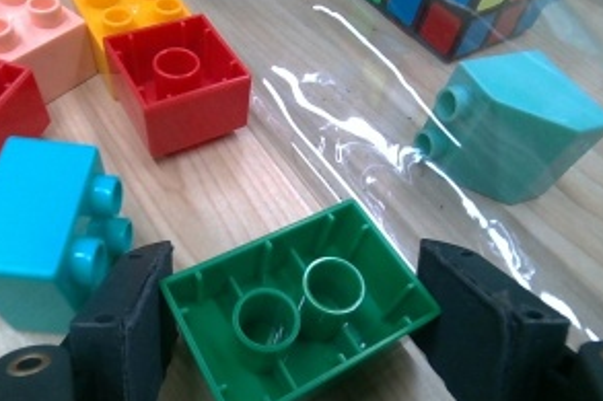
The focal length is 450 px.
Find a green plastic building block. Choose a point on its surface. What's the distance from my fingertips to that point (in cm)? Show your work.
Where the fingertips would meet: at (292, 266), depth ≈ 11.2 cm
Green plastic building block: at (525, 122), depth ≈ 11.5 cm
Forward = object depth - fingertip depth = 11.5 - 11.2 = 0.3 cm
Right of the fingertips ≈ 6.1 cm
Down from the fingertips ≈ -3.7 cm
Straight-line distance = √(forward² + right² + down²) = √(0.3² + 6.1² + (-3.7)²) = 7.1 cm
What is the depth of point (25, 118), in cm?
11.9
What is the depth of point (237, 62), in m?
0.124
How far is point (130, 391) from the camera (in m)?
0.063
